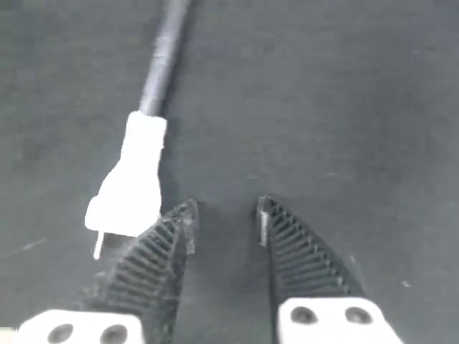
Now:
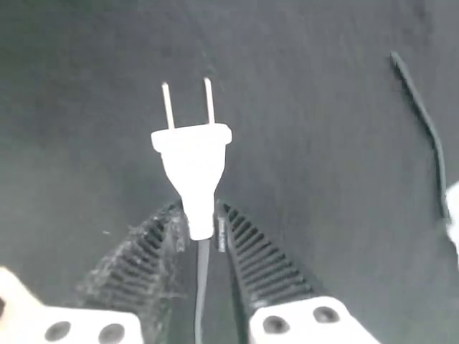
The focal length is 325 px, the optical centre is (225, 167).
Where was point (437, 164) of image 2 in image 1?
out of view
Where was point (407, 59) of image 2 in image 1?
out of view
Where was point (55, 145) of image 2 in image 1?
out of view
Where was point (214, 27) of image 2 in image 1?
out of view
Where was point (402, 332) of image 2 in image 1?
out of view
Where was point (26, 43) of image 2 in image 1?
out of view
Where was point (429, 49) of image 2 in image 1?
out of view
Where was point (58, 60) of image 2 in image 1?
out of view
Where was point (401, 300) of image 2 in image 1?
out of view
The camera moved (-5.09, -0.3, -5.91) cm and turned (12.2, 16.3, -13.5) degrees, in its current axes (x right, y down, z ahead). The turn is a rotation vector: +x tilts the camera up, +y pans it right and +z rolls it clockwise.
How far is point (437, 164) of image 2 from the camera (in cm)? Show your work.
Same point in image 1: out of view, so can't triangulate
Depth by eye ≈ 20.7 cm
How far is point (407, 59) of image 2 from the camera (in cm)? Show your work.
Same point in image 1: out of view, so can't triangulate
Depth by eye ≈ 18.1 cm
